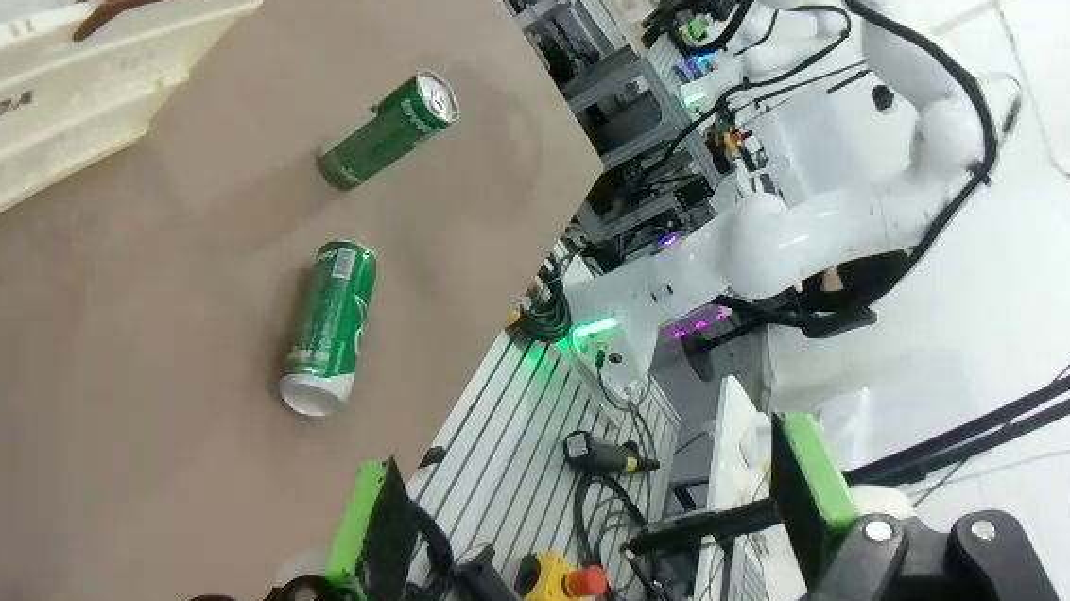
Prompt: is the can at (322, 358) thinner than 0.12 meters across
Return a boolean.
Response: True

